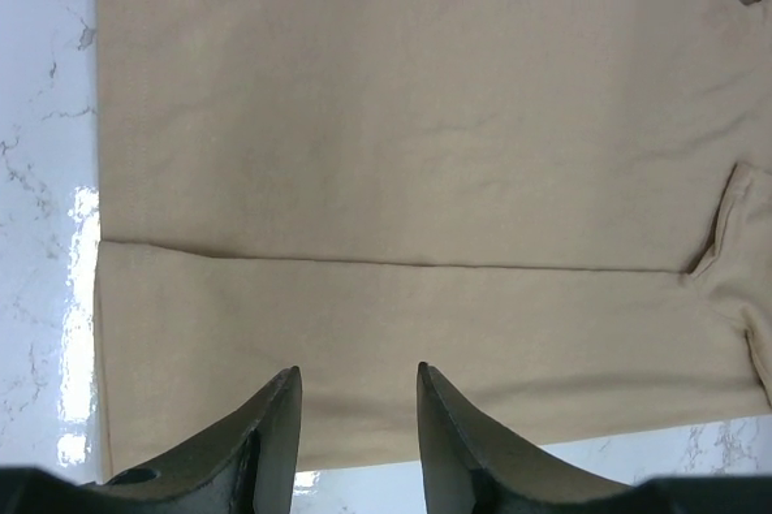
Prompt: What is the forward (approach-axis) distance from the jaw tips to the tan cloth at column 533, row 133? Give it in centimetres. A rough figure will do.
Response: roughly 21 cm

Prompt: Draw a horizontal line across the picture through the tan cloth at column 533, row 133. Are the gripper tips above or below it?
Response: below

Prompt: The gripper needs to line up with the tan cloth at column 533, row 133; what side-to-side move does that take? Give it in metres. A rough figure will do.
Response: right 0.11 m

